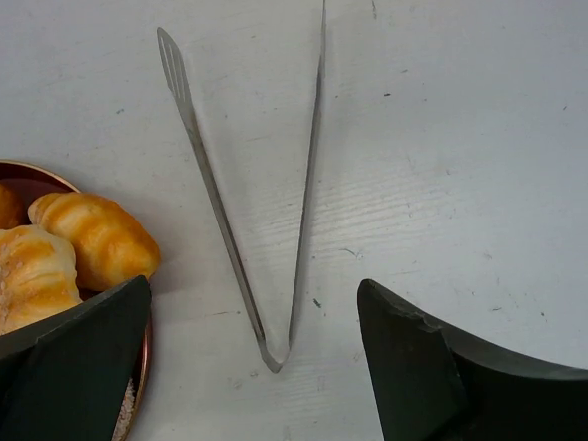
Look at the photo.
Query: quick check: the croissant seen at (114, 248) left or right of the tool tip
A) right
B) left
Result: B) left
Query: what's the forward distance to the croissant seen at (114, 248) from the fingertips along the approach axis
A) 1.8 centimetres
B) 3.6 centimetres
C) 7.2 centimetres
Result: C) 7.2 centimetres
